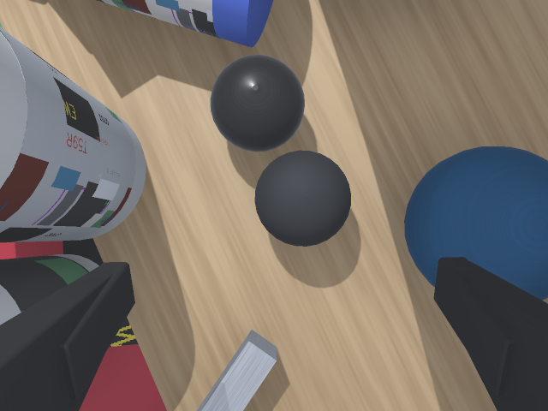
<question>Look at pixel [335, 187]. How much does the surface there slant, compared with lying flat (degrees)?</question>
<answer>37</answer>
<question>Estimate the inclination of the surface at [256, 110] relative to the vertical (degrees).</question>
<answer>67</answer>
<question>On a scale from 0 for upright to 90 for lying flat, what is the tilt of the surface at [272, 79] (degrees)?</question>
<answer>67</answer>
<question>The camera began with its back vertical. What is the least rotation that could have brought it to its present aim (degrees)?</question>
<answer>86</answer>
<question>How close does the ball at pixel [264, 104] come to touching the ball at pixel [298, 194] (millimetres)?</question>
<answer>5</answer>
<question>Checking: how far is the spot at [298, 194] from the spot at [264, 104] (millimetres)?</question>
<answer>39</answer>
